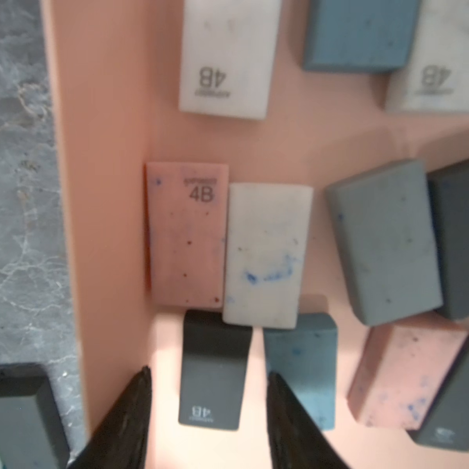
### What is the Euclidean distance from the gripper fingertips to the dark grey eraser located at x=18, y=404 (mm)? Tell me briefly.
Straight-line range from the fingertips to the dark grey eraser located at x=18, y=404: 85 mm.

